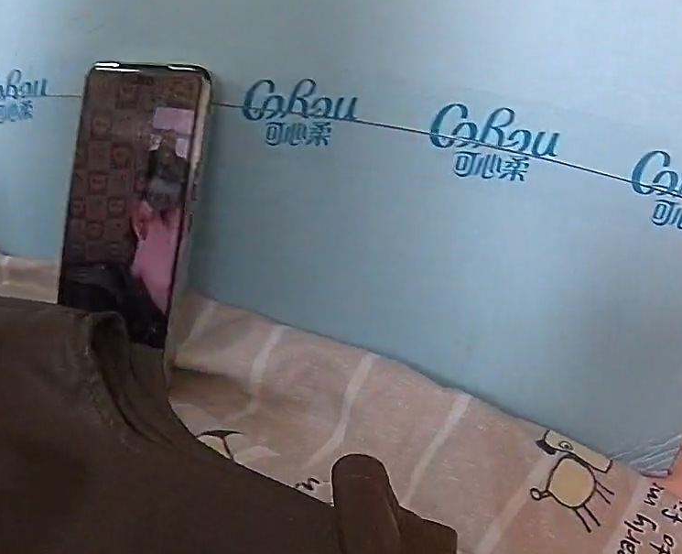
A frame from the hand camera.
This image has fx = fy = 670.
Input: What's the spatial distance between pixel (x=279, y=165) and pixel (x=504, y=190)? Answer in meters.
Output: Roughly 0.102 meters.
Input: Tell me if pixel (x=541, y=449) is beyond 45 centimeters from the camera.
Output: no
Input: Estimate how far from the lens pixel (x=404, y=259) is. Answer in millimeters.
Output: It's about 311 millimeters away.
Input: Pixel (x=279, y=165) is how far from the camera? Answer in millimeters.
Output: Roughly 315 millimeters from the viewpoint.
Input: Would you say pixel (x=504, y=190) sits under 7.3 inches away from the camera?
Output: no
